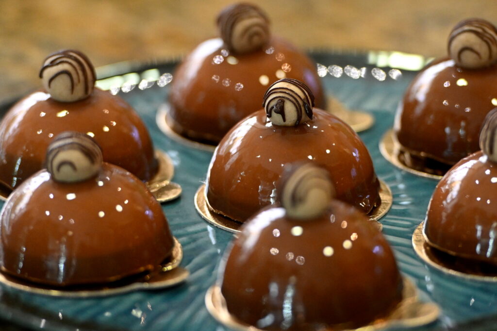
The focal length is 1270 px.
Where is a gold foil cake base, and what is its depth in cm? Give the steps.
Location: (396, 319)
Edge pixels: (207, 309), (438, 313)
Size in pixels = √((438 − 207)² + (313 − 309)²) = 231 px
True size ≈ 8.8 cm
Distance = focal length × true size / size in pixels = 1270 × 8.8 / 231 = 48.4 cm
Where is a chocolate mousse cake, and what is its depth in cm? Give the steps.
Location: (310, 262)
Edge pixels: (226, 256), (398, 271)
Size in pixels = √((398 − 226)² + (271 − 256)²) = 173 px
True size ≈ 6.3 cm
Distance = focal length × true size / size in pixels = 1270 × 6.3 / 173 = 46.2 cm
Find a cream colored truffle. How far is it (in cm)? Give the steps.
Location: (68, 76)
Edge pixels: (42, 66), (94, 86)
Size in pixels = √((94 − 42)² + (86 − 66)²) = 56 px
True size ≈ 2.5 cm
Distance = focal length × true size / size in pixels = 1270 × 2.5 / 56 = 56.7 cm
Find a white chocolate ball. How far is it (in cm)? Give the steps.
Location: (74, 157)
Edge pixels: (46, 160), (101, 155)
Size in pixels = √((101 − 46)² + (160 − 155)²) = 55 px
True size ≈ 2.2 cm
Distance = focal length × true size / size in pixels = 1270 × 2.2 / 55 = 50.8 cm
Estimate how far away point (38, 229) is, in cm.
49.8
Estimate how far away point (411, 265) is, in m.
0.520
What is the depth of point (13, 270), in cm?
50.7
